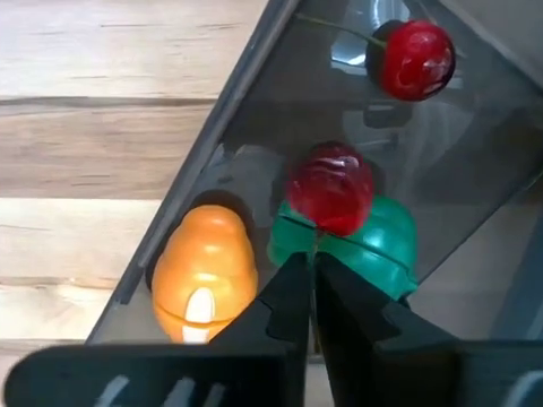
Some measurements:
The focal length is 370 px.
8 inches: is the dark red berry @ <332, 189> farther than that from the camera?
No
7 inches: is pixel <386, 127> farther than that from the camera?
No
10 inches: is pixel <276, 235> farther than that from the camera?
No
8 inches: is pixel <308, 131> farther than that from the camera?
No
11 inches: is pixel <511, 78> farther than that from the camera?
No
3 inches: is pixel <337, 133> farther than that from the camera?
Yes
